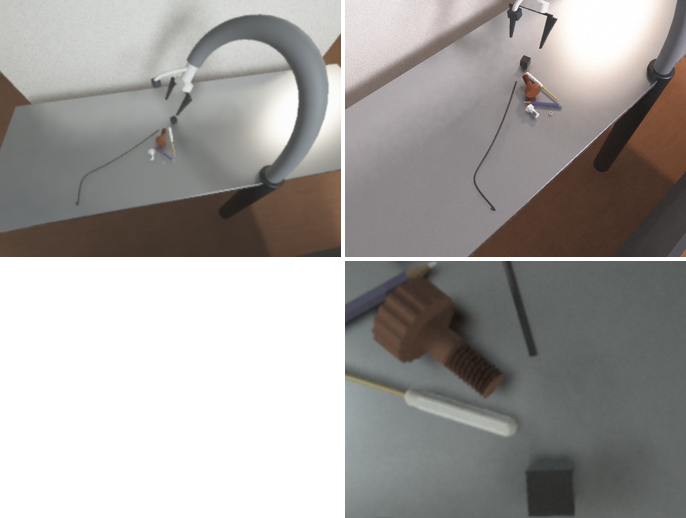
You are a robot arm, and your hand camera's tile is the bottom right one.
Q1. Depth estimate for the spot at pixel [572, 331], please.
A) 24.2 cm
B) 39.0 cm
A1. A)

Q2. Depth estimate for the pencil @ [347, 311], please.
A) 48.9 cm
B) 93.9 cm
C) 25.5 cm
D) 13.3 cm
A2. C)

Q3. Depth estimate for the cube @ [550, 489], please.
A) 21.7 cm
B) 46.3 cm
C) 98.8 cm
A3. A)

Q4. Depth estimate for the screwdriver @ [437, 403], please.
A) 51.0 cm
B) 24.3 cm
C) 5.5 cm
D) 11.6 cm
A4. B)

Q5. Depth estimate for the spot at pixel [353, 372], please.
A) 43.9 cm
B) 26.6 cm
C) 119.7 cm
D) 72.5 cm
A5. B)

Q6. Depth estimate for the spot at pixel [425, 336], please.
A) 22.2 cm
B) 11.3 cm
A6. A)

